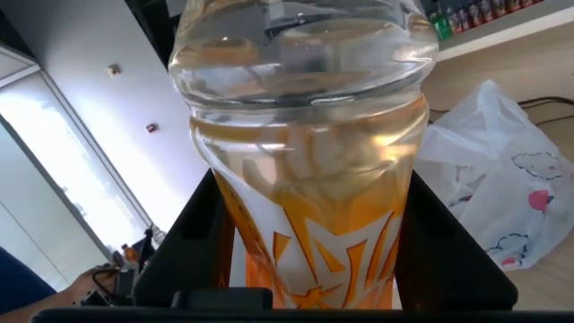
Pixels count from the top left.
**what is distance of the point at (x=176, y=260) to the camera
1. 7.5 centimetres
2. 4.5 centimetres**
1.

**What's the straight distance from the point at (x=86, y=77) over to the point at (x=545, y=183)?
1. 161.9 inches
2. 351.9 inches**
1.

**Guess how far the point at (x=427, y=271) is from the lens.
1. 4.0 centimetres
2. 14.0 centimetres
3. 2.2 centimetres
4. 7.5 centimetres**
4.

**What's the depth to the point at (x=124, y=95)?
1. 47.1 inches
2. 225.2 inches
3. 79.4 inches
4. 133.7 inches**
4.

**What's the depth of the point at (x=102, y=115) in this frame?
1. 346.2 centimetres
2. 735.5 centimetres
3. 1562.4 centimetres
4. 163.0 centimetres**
1.

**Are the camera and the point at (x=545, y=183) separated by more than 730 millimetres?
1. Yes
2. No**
2.

